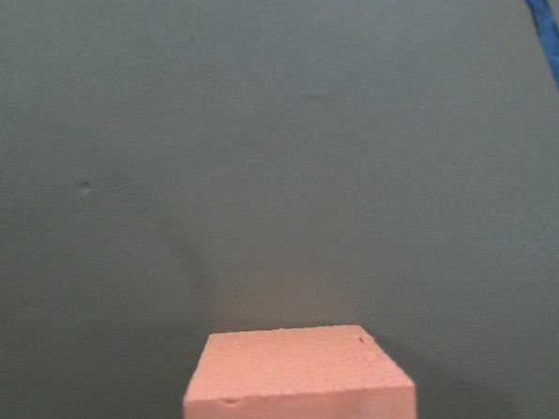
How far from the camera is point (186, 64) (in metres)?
0.168

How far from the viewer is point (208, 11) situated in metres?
0.169

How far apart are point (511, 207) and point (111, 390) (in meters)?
0.174

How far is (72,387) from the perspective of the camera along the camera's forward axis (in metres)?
0.163

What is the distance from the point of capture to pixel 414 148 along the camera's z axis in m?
0.175

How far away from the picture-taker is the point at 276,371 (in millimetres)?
121

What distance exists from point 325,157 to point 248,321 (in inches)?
2.78

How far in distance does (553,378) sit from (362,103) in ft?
0.457

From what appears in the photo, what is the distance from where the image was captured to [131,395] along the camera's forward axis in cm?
16.5

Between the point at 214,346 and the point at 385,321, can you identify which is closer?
the point at 214,346

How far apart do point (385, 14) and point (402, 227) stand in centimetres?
8.5

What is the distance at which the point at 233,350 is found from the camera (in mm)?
145

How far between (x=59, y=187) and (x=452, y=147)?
0.154 metres

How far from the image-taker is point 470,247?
0.579ft

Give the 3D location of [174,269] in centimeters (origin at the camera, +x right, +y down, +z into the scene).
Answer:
(-4.0, 2.3, 16.7)

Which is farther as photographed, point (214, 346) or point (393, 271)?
point (393, 271)

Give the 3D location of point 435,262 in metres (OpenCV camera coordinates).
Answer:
(0.063, 0.022, 0.175)

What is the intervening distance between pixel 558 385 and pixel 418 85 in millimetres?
138

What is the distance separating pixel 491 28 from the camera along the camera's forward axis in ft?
0.585

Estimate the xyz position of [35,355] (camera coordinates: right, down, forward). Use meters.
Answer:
(-0.091, 0.055, 0.162)
